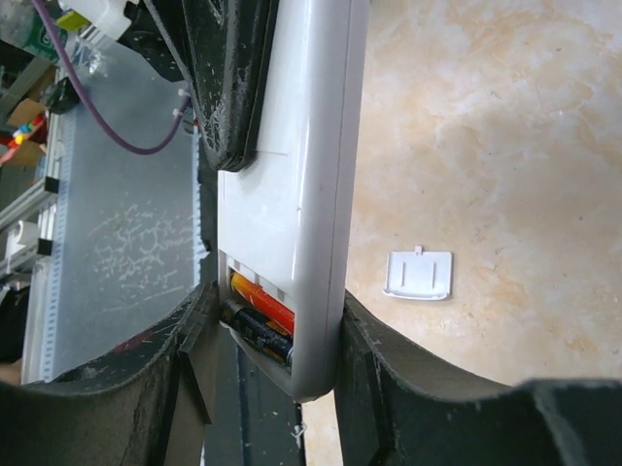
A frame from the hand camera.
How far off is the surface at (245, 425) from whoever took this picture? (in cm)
Roughly 37.8 centimeters
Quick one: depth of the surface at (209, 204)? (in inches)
Roughly 18.4 inches
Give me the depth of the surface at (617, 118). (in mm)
Roughly 263 millimeters
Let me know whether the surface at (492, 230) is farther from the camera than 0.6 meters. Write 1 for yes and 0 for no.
0
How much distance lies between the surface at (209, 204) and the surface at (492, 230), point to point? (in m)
Roughly 0.297 meters
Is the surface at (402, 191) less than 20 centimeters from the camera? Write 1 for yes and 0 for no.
0
